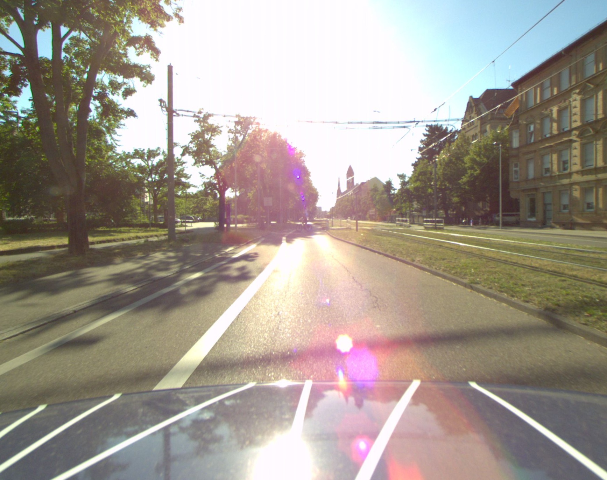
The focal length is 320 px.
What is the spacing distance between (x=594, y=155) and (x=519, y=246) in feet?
61.2

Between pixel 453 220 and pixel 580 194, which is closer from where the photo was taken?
pixel 580 194

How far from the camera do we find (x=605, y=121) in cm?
2359

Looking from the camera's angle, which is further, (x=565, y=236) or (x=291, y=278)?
(x=565, y=236)

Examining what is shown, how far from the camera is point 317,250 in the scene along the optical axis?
1579cm

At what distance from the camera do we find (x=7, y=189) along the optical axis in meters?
23.3

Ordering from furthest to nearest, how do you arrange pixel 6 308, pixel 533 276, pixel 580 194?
1. pixel 580 194
2. pixel 533 276
3. pixel 6 308

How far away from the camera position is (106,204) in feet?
87.6

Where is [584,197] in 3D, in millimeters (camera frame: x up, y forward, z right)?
(3603, 26135, 23640)

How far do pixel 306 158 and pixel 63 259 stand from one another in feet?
201

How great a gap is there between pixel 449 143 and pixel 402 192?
12.8 meters

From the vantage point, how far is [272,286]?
788 centimetres

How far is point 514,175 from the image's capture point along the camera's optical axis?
35029 mm

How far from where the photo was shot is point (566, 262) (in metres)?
9.75

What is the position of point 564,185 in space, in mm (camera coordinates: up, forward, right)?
(4948, 28247, 23738)

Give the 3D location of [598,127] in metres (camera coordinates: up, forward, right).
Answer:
(8.91, 24.28, 23.36)

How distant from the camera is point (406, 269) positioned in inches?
381

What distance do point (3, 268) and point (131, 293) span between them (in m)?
5.29

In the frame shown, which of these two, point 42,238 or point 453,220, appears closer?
point 42,238

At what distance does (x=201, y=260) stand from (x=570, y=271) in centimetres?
1213

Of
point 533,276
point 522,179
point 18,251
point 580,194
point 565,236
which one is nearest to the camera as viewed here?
point 533,276

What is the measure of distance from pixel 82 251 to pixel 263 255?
684 centimetres

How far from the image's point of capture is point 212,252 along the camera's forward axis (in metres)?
16.0
